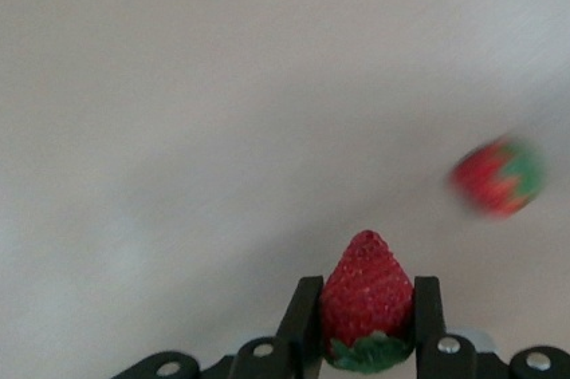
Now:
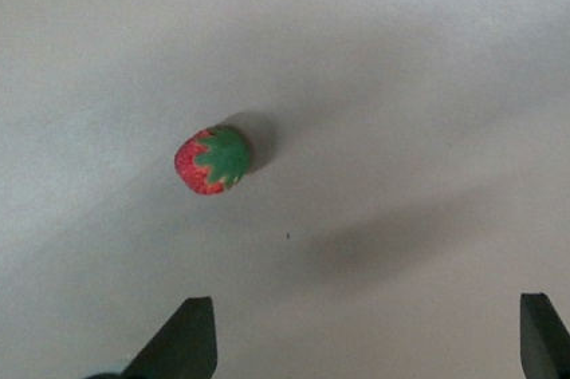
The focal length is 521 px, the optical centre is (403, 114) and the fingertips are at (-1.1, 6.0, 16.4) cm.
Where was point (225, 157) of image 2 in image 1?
[528, 168]
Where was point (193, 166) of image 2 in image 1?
[501, 175]
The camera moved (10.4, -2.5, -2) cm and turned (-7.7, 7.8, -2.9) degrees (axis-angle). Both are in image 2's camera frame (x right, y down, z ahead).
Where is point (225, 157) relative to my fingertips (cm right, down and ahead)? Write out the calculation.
Same point in image 1: (528, 168)
Lens distortion: small
Corrected for the turn = (528, 168) rotated by (7.7, -7.8, 2.9) degrees = (453, 102)
Shift in x = 453 - 225 = 228 px
Pixels from centre = 453 - 403 = 50 px
Depth = (focal length · move right - pixels from centre · move ahead) / shift = (521 · 10.4 - 50 · (-2)) / 228 = (5418.4 - (-100)) / 228 = 5518.4 / 228 = 24.2 cm
Right of the camera = (x - centre x) · depth / focal length = (225 - 403) · 24.2 / 521 = -8.3 cm
Down from the camera = (y - centre y) · depth / focal length = (157 - 114) · 24.2 / 521 = 2.0 cm
Offset = (right, down, depth) - fingertips = (-8.3, 2.0, 24.2) - (-1.1, 6.0, 16.4) = (-7.2, -4.0, 7.8) cm
Between the fingers? no
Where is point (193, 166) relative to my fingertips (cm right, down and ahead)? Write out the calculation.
Same point in image 1: (501, 175)
Lens distortion: small
Corrected for the turn = (501, 175) rotated by (7.7, -7.8, 2.9) degrees = (427, 107)
Shift in x = 427 - 193 = 234 px
Pixels from centre = 427 - 403 = 24 px
Depth = (focal length · move right - pixels from centre · move ahead) / shift = (521 · 10.4 - 24 · (-2)) / 234 = (5418.4 - (-48)) / 234 = 5466.4 / 234 = 23.4 cm
Right of the camera = (x - centre x) · depth / focal length = (193 - 403) · 23.4 / 521 = -9.4 cm
Down from the camera = (y - centre y) · depth / focal length = (166 - 114) · 23.4 / 521 = 2.3 cm
Offset = (right, down, depth) - fingertips = (-9.4, 2.3, 23.4) - (-1.1, 6.0, 16.4) = (-8.3, -3.7, 7.0) cm
Between the fingers? no
